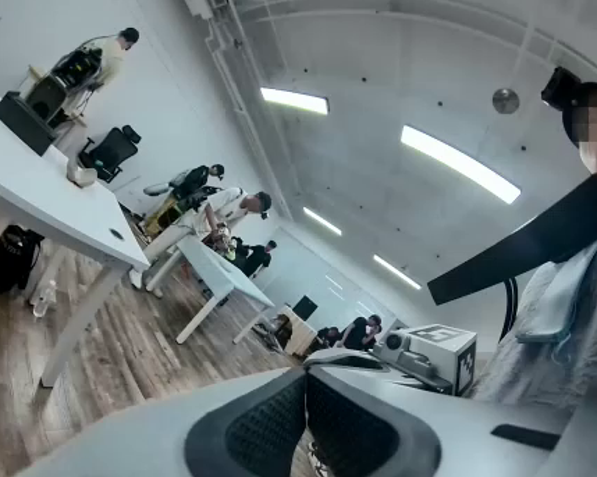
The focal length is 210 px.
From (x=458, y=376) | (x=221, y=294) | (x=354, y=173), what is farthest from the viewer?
(x=354, y=173)

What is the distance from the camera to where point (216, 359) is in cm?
180.2

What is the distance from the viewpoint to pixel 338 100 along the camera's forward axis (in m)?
3.02

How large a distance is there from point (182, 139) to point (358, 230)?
455.0cm

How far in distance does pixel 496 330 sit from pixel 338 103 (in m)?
5.73

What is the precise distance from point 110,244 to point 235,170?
4497 mm

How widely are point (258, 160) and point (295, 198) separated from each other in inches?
53.02

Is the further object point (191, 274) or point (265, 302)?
point (191, 274)

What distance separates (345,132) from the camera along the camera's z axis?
11.363 feet

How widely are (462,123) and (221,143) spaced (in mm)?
4033

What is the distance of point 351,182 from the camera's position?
4.41 m

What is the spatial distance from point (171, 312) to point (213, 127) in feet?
11.18

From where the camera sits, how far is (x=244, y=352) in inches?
95.36

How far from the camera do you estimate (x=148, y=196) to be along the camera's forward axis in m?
3.41

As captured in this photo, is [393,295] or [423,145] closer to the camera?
[423,145]

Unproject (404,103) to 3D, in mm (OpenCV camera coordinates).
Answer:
(1313, -1749, 2308)

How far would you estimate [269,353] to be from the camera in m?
2.99

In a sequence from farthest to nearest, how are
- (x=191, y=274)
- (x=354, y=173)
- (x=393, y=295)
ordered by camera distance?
(x=393, y=295)
(x=354, y=173)
(x=191, y=274)

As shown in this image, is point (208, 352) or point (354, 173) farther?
point (354, 173)

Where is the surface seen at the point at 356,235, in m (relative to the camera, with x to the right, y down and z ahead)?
(1.647, -0.097, 5.823)

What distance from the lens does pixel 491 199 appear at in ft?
7.47

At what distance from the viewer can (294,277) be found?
5355 mm

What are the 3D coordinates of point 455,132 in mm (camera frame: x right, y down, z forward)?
(1857, -1324, 2069)
